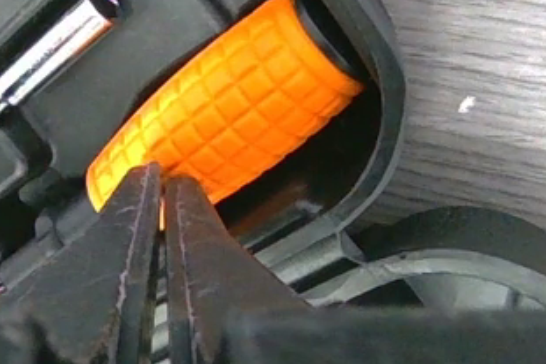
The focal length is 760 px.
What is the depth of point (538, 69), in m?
0.146
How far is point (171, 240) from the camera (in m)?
0.111
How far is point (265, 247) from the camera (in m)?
0.144
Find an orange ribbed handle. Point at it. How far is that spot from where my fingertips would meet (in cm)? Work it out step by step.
Where the fingertips would meet: at (159, 189), depth ≈ 14.9 cm
Orange ribbed handle: at (250, 99), depth ≈ 13.5 cm
Forward = object depth - fingertip depth = 13.5 - 14.9 = -1.4 cm
Right of the fingertips ≈ 1.6 cm
Down from the fingertips ≈ -1.7 cm
Total distance = sqrt(forward^2 + right^2 + down^2) = sqrt((-1.4)^2 + 1.6^2 + (-1.7)^2) = 2.7 cm
